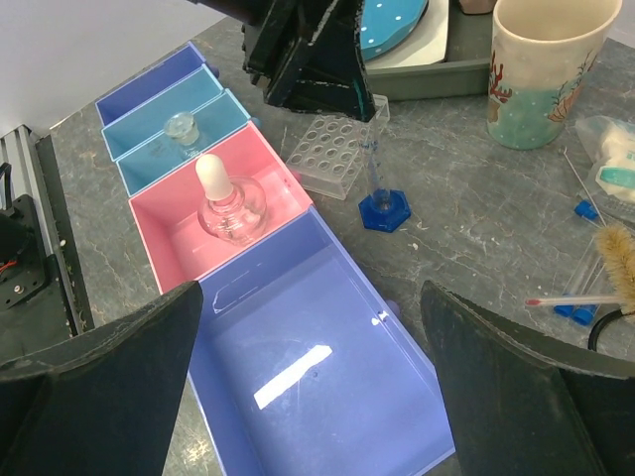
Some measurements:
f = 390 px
the pink bin near <184, 253> left-right relation to gripper - left
gripper-closest of the white stopper near <210, 169> and the small blue cap near <585, 210> - the white stopper
the pink bin near <184, 253> forward offset from the jaw tips along the gripper's pointing direction - 0.21 m
